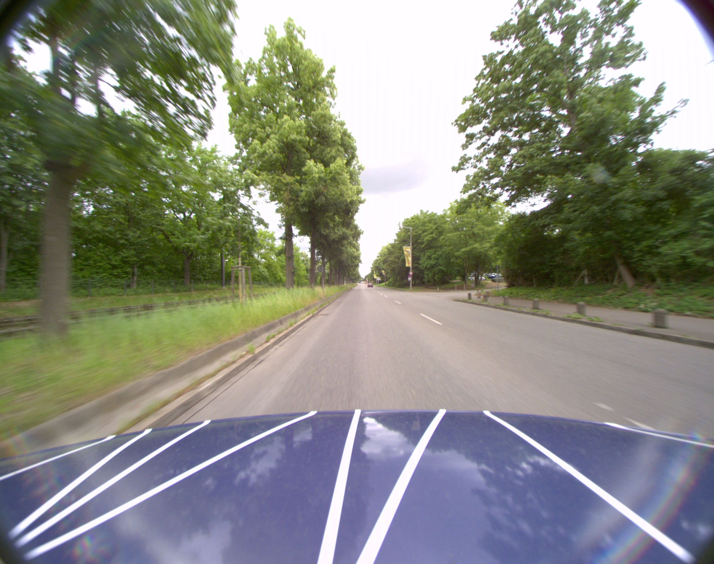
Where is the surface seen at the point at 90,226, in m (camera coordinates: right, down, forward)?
(-21.43, -4.70, 20.08)

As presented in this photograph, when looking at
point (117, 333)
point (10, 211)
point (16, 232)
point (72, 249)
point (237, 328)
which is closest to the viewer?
point (117, 333)

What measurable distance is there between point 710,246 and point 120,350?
18237mm

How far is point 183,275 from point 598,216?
33324mm

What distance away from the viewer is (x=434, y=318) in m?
11.5

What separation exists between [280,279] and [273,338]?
5437cm

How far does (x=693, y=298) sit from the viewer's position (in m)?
9.90

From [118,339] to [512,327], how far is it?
10.9 metres

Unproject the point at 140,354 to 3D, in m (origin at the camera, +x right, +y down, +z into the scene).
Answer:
(-3.66, 1.16, 4.22)

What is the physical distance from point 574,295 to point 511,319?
7.25 metres

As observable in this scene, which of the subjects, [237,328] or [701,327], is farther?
[701,327]

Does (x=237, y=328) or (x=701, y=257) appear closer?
(x=237, y=328)

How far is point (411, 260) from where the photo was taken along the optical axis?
4387 centimetres

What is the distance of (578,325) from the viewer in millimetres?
9019

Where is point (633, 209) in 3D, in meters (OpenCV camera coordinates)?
(12.58, -3.45, 11.48)

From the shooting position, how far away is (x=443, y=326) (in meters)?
9.31

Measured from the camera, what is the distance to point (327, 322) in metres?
10.8

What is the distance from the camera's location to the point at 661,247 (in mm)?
11229

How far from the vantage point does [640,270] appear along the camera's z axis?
1200 centimetres

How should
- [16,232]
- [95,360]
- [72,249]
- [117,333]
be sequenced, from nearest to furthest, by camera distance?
1. [95,360]
2. [117,333]
3. [16,232]
4. [72,249]

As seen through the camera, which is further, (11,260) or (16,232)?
(16,232)

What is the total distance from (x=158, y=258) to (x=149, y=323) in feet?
76.1

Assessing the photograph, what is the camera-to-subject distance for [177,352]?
445 cm
